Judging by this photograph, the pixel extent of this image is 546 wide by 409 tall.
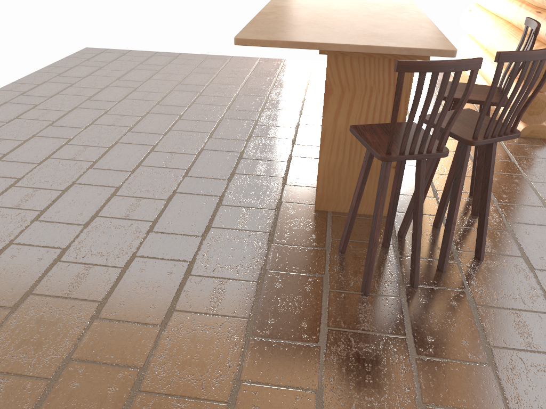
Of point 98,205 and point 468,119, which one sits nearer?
point 468,119

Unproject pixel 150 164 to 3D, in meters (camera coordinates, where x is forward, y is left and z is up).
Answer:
(4.05, 1.05, 0.34)

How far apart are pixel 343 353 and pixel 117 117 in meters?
3.70

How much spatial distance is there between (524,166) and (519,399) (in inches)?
105

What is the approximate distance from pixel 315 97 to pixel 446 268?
334 centimetres

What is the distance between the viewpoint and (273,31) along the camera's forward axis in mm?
2762

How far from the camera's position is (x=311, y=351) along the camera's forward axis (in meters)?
2.32

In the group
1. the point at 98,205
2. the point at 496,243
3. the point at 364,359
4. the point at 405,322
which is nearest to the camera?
the point at 364,359

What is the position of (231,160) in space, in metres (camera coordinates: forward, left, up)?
(4.15, 0.37, 0.39)

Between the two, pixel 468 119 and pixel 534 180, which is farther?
pixel 534 180

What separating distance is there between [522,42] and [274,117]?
255cm

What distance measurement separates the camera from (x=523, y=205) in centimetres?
361

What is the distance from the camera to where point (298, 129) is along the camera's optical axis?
189 inches

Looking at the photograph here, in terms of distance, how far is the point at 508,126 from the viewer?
8.28 feet

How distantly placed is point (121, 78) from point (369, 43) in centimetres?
448

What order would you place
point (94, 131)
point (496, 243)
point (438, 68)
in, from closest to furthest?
point (438, 68), point (496, 243), point (94, 131)

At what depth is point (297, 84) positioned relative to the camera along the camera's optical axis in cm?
617

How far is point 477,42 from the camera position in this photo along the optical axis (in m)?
6.53

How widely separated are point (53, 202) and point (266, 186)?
62.5 inches

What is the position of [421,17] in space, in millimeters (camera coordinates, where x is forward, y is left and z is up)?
(3339, -1049, 1324)

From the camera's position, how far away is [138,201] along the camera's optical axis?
3513 mm

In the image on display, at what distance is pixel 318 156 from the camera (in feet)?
14.0

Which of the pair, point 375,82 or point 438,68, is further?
point 375,82
